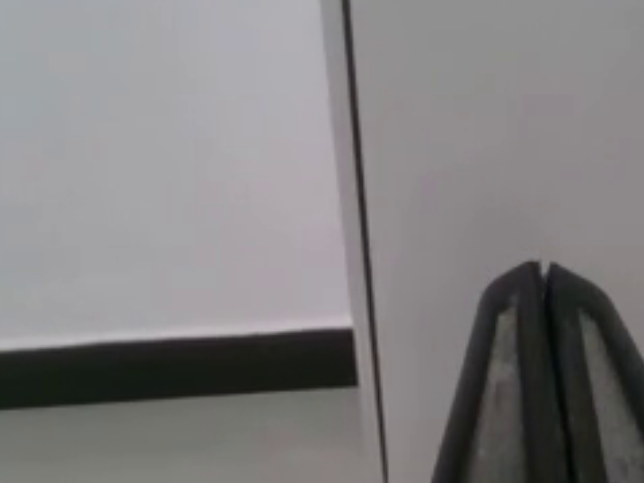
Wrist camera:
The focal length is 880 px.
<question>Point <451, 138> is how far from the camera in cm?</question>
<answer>35.6</answer>
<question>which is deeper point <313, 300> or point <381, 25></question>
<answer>point <313, 300></answer>
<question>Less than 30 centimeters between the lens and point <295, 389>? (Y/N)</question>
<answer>N</answer>
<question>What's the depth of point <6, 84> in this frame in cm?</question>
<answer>60.8</answer>
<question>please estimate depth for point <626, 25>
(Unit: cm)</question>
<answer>32.9</answer>
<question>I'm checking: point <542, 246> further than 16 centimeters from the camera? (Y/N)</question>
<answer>Y</answer>
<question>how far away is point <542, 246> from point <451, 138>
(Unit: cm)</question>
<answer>7.0</answer>
